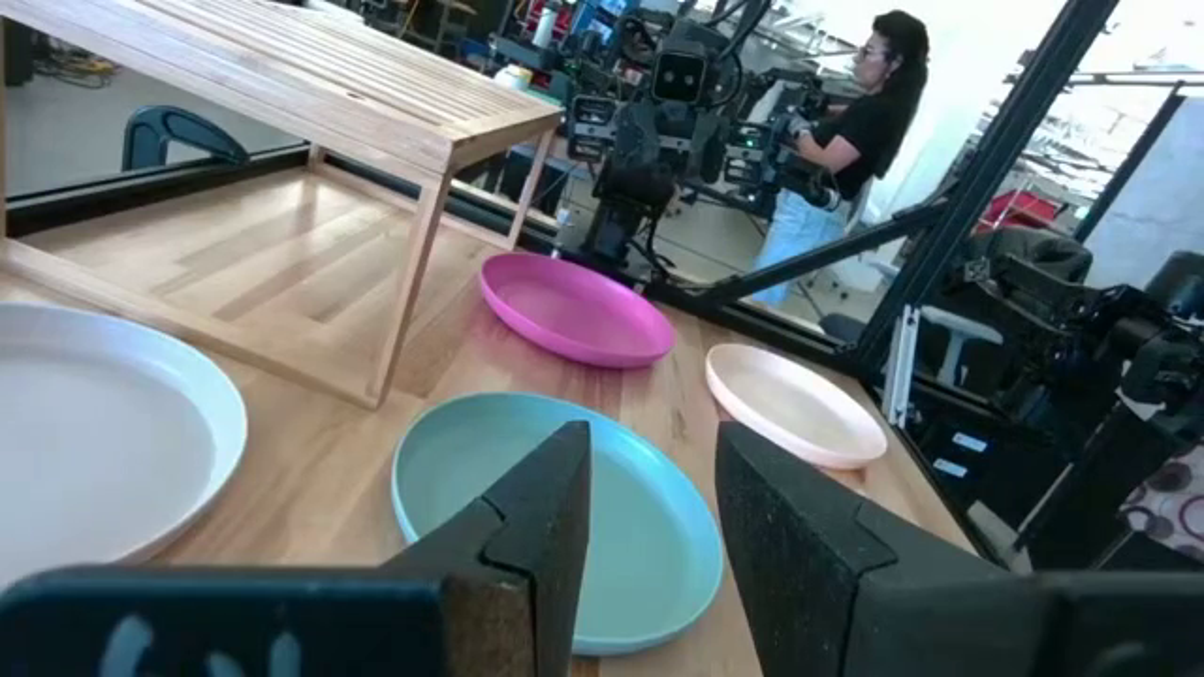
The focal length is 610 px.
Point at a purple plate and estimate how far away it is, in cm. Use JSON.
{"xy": [567, 307], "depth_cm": 62.3}
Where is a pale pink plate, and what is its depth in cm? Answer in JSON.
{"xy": [776, 395], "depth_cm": 62.5}
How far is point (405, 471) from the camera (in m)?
0.312
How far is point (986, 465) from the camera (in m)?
0.830
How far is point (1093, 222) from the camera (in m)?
2.455
